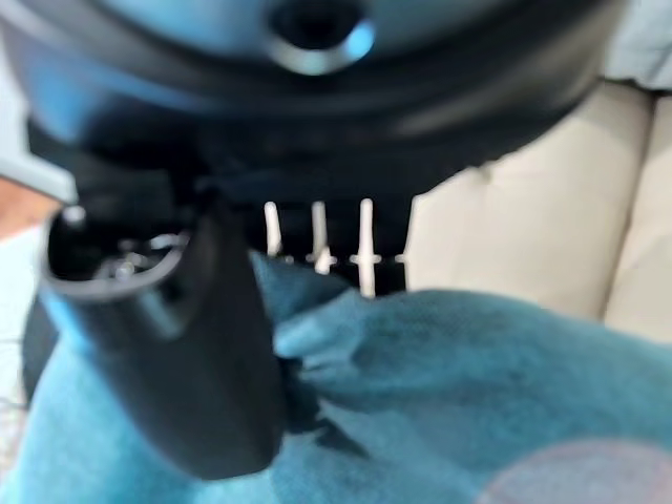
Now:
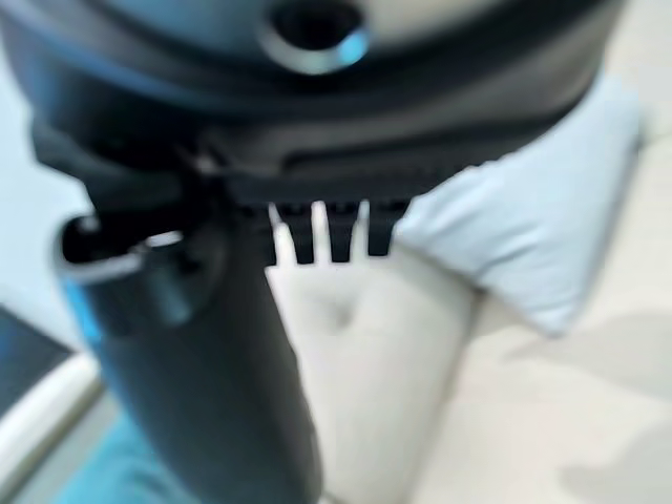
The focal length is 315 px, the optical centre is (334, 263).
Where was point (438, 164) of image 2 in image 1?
on the gripper
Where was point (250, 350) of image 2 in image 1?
on the gripper
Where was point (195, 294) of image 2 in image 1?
on the gripper
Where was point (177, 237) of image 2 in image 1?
on the gripper
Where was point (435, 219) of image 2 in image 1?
hidden
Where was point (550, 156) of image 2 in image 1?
out of view
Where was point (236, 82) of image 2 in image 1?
on the gripper
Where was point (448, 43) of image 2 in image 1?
on the gripper
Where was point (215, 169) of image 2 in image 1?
on the gripper
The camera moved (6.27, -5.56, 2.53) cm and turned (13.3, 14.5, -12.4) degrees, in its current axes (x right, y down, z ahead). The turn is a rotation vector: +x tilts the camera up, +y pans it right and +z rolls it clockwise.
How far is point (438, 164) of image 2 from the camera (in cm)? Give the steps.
Match in image 1: it moves with the camera, so can't triangulate
Depth by eye: about 6.2 cm
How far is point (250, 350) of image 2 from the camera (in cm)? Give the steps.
Match in image 1: it moves with the camera, so can't triangulate
Depth by eye: about 7.4 cm
